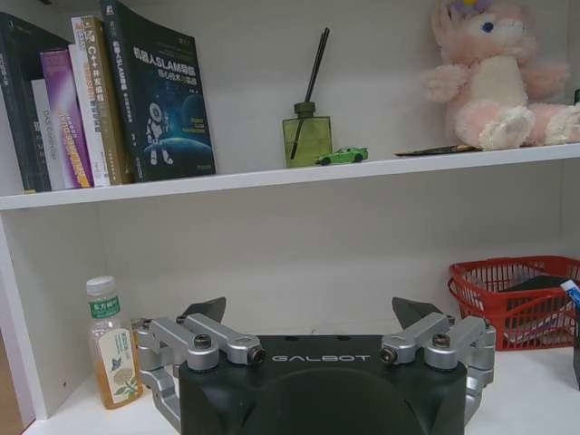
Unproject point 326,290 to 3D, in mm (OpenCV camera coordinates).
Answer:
(74, 142, 755)

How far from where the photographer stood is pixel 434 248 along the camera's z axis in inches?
29.08

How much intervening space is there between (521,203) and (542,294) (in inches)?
9.53

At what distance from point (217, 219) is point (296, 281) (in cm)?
20.9

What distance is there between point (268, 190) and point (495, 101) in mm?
421

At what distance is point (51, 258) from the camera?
579 mm

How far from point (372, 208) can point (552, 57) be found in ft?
1.436

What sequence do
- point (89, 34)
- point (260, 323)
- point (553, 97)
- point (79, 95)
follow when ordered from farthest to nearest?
point (260, 323)
point (553, 97)
point (79, 95)
point (89, 34)

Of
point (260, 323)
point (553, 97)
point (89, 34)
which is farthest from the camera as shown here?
point (260, 323)

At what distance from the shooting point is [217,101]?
68.7 cm

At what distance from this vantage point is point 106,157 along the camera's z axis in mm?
517

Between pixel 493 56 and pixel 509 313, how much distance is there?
420 millimetres

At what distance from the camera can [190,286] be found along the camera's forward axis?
75.4cm

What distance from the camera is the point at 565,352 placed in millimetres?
592

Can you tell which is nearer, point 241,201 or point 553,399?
point 553,399

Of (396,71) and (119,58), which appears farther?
(396,71)

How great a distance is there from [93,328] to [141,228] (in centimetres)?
24.5

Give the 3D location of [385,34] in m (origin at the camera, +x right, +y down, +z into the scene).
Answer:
(0.176, -0.354, 0.668)

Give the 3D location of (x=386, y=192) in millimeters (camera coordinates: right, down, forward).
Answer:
(190, -62, 718)

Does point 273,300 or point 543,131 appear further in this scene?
point 273,300

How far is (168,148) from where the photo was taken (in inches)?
22.73

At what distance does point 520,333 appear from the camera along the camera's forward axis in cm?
59.7

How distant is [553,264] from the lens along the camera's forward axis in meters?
0.725
